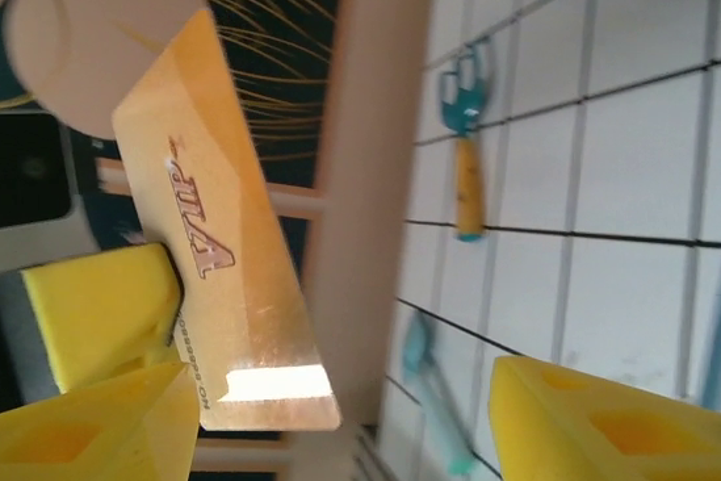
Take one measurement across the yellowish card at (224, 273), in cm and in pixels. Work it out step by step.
Actual span ≈ 8.3 cm
Opposite edges: (157, 60), (274, 428)
Apparent span = √((274 - 157)² + (428 - 60)²) = 386 px
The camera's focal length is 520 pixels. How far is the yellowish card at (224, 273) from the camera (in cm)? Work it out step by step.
Depth = focal length · actual span / apparent span = 520 · 8.3 / 386 = 11.2 cm
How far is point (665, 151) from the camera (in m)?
0.309
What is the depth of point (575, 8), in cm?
40.6
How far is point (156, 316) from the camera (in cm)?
12.4
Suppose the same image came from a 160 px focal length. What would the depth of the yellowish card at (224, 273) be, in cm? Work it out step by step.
Depth = focal length · actual span / apparent span = 160 · 8.3 / 386 = 3.4 cm
